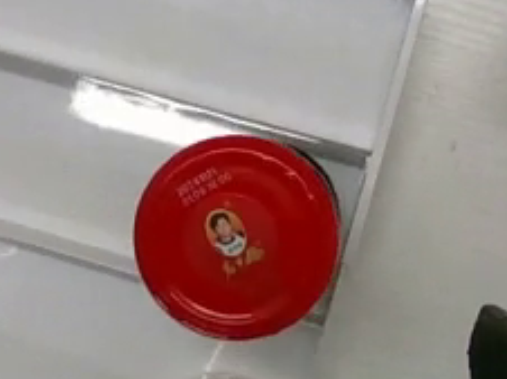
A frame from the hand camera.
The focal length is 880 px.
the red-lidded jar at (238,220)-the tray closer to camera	red-lidded jar
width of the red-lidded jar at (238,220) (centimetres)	7
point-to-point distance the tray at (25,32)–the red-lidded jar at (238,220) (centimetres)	20
